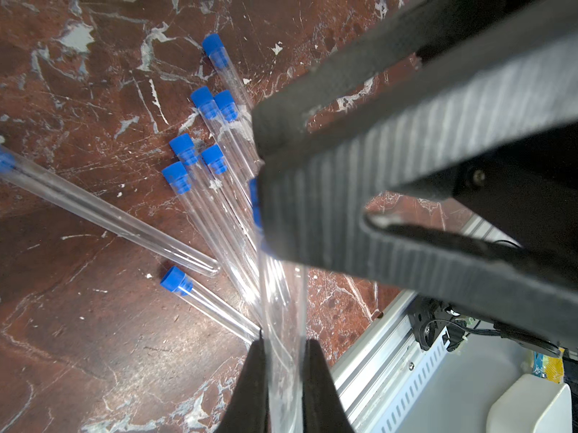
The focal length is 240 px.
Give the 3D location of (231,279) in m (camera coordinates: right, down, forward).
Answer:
(-0.050, 0.051, 0.211)

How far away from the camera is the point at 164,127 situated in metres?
0.19

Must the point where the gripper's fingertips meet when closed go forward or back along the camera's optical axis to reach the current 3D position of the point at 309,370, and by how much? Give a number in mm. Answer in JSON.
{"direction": "back", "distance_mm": 19}

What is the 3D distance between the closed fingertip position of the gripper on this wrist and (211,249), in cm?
12.6

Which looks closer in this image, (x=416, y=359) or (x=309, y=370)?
(x=309, y=370)

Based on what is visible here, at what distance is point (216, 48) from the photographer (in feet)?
0.64

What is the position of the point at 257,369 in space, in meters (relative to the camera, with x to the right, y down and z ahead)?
(-0.010, 0.045, 0.077)

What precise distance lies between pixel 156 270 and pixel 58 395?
0.287 feet

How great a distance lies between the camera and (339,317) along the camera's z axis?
0.28 m

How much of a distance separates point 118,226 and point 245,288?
0.351ft

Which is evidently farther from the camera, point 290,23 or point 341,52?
point 290,23

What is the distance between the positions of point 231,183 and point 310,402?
0.17 m

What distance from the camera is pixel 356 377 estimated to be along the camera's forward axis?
0.949 ft

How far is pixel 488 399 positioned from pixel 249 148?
616 mm

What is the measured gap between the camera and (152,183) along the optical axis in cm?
18.1

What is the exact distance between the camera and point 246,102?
219mm

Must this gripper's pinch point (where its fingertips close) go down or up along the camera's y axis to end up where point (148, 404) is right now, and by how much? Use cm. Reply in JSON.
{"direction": "down", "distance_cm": 8.0}

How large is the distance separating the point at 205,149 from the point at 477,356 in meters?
0.56

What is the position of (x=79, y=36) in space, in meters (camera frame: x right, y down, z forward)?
(-0.140, -0.112, 0.160)

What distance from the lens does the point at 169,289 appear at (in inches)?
6.99

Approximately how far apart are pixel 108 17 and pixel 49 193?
0.12 m

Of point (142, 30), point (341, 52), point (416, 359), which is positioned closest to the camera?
point (341, 52)

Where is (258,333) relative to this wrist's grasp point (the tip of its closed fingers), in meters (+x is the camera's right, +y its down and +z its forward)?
(-0.027, 0.051, 0.128)

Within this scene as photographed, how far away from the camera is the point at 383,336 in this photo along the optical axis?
0.32m

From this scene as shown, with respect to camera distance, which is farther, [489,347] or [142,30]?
[489,347]

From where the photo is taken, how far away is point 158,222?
183 mm

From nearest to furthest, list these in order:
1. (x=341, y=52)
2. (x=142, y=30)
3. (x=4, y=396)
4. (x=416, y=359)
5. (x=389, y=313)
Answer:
(x=341, y=52) → (x=4, y=396) → (x=142, y=30) → (x=389, y=313) → (x=416, y=359)
